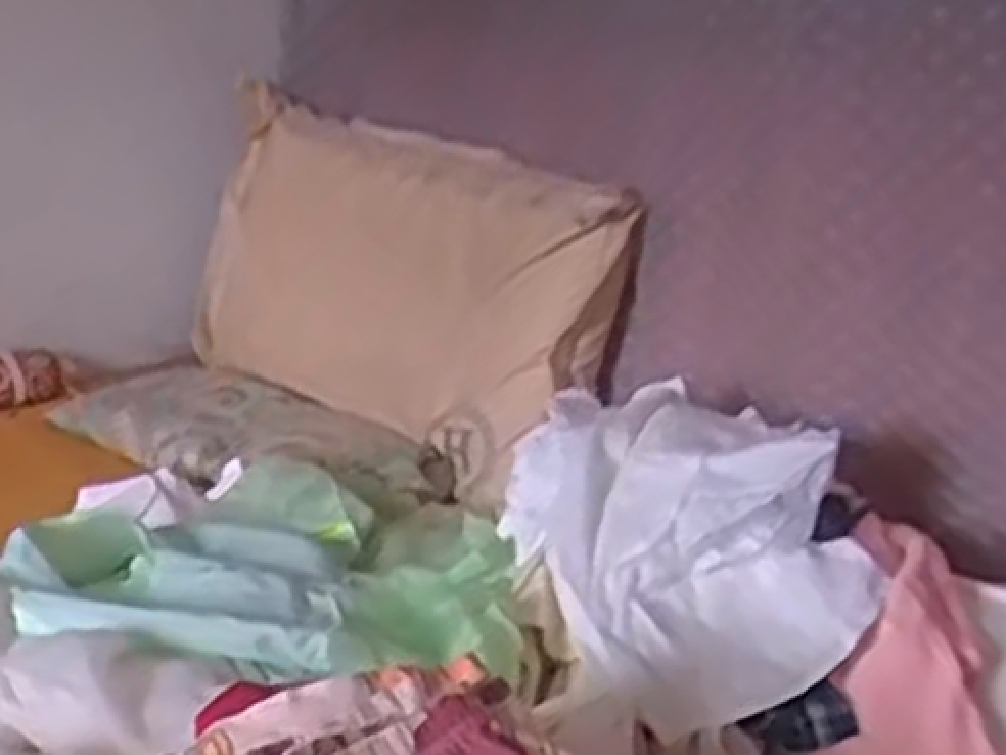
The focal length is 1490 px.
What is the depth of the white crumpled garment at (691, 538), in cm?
119.5
